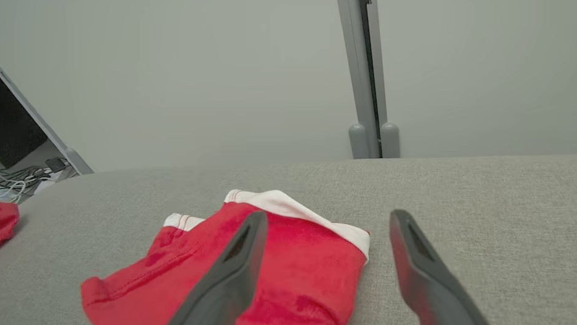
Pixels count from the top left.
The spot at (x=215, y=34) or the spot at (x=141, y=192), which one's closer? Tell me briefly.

Going with the spot at (x=141, y=192).

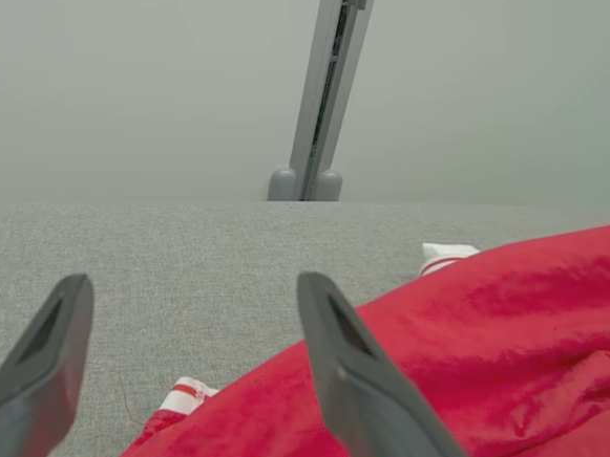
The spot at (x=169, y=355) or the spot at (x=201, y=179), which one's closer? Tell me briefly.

Going with the spot at (x=169, y=355).

